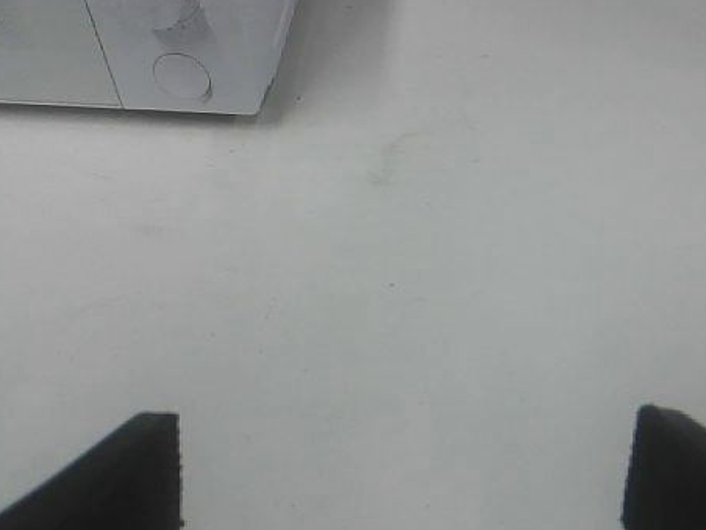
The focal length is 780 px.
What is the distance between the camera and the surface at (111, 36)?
48.8 cm
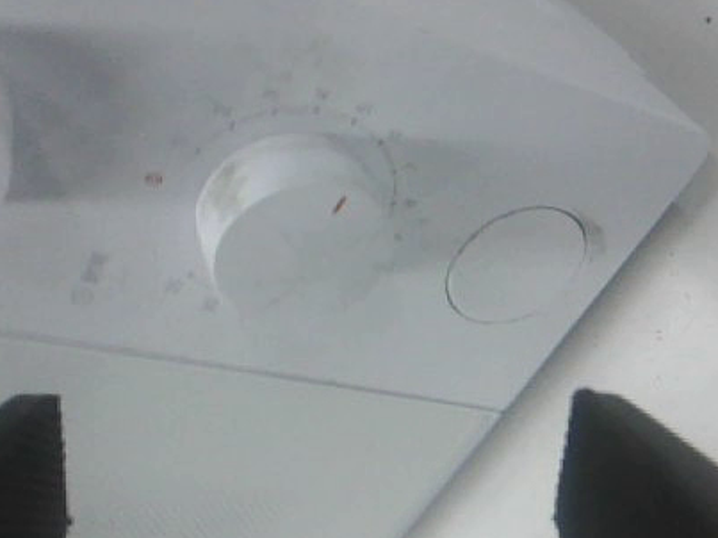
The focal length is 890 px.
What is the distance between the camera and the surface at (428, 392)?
23.3 cm
